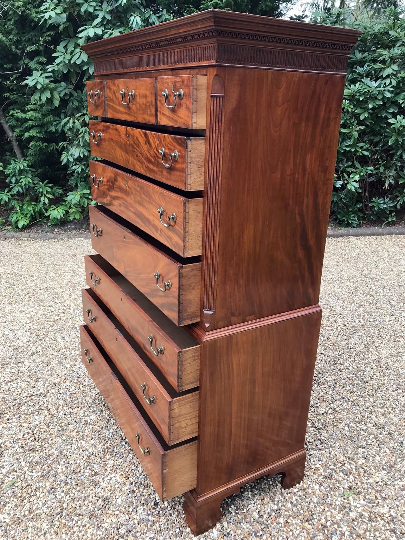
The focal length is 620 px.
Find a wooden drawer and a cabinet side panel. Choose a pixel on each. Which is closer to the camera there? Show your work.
Wooden drawer: at (133, 423), depth ≈ 277.8 cm
Cabinet side panel: at (273, 191), depth ≈ 230.3 cm
Compare the depths: 230.3 < 277.8
Answer: cabinet side panel
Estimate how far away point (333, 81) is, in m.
2.295
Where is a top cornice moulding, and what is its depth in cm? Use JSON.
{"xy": [226, 33], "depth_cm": 200.4}
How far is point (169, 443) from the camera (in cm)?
241.2
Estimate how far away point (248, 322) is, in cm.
242.0
